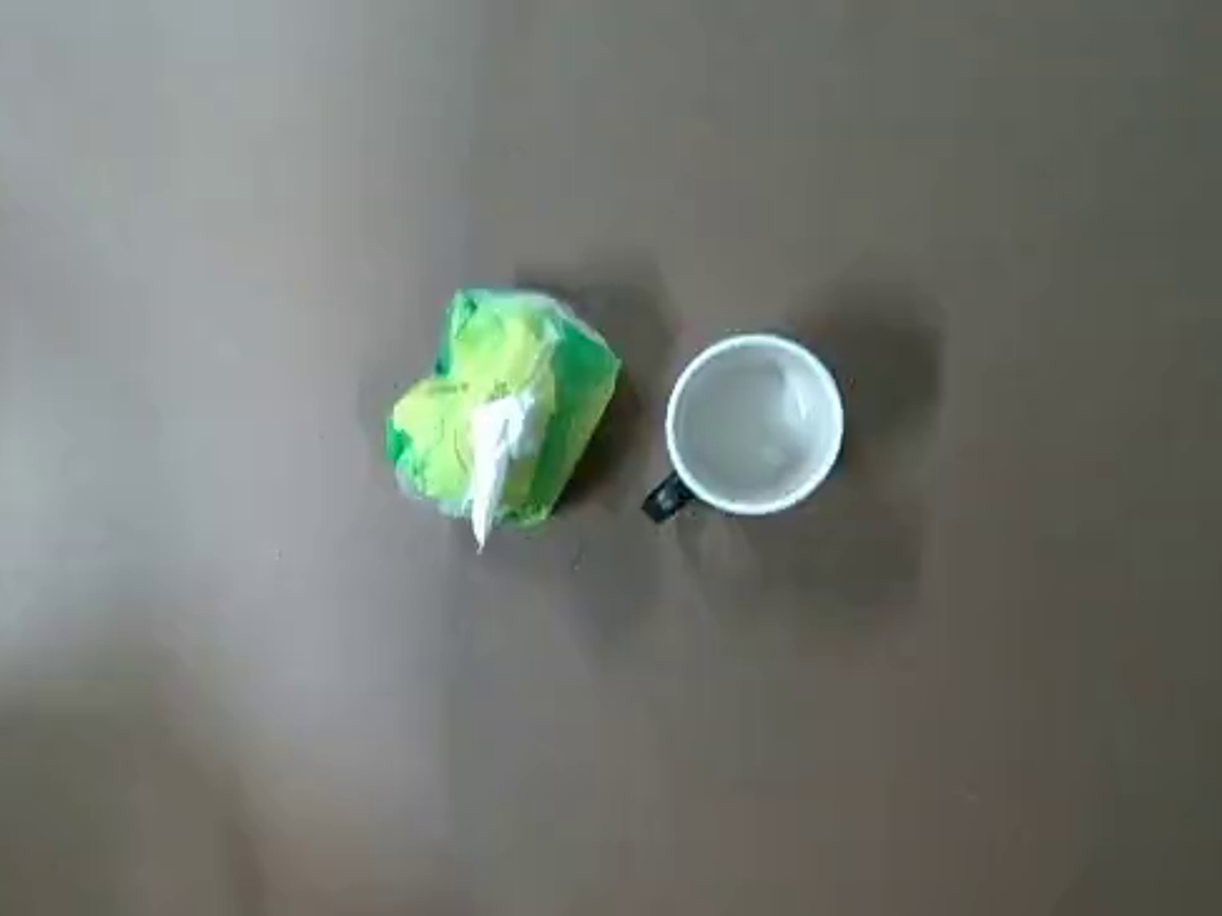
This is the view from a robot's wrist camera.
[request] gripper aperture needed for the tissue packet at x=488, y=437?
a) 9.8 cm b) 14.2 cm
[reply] a
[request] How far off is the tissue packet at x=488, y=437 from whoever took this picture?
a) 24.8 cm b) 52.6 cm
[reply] b
